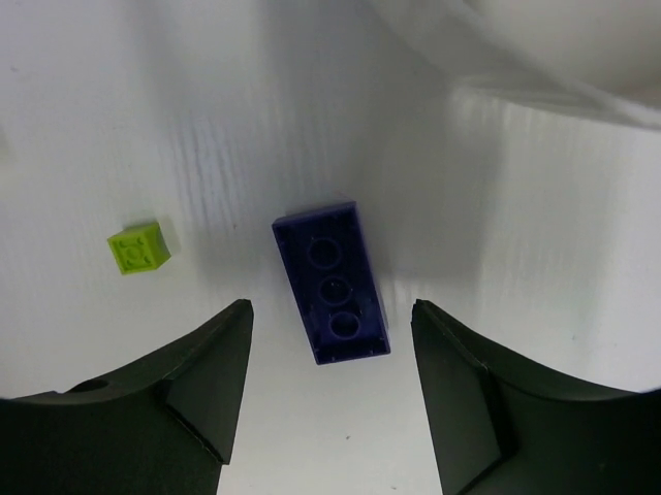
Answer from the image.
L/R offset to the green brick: 7 centimetres to the left
